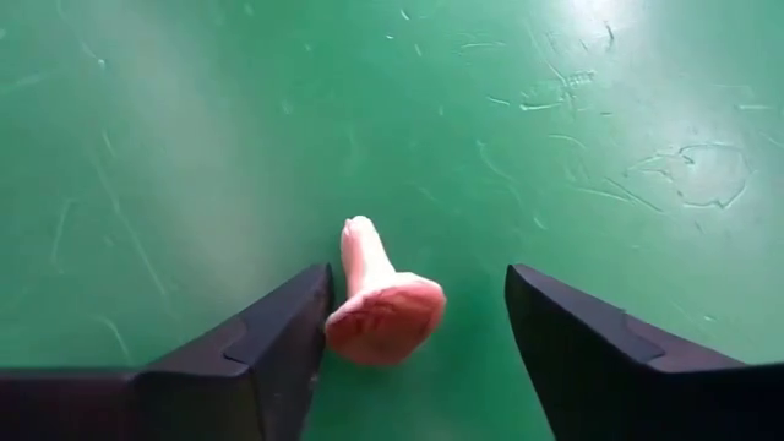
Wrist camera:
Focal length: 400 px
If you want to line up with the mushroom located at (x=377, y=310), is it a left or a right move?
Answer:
Left
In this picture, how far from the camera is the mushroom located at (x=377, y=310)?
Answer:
Around 8.3 centimeters
